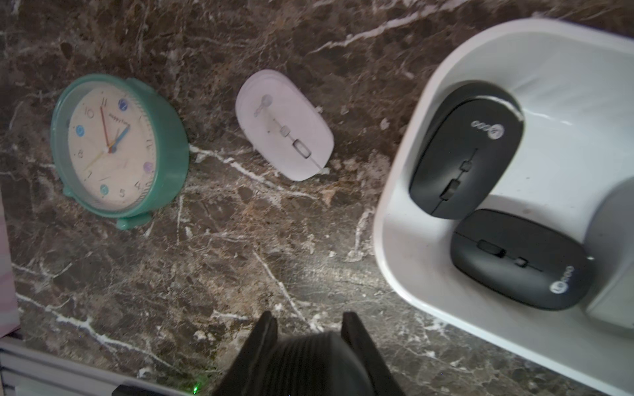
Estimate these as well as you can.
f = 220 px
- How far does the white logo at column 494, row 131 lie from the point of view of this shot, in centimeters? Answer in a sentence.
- The camera sees the white logo at column 494, row 131 at a depth of 15 cm.
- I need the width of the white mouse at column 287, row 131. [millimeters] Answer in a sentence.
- From the image, the width of the white mouse at column 287, row 131 is estimated at 58 mm.
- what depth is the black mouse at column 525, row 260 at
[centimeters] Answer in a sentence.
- The range from the camera to the black mouse at column 525, row 260 is 16 cm.
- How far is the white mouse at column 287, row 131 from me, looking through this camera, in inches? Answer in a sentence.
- The range from the camera to the white mouse at column 287, row 131 is 7 in.
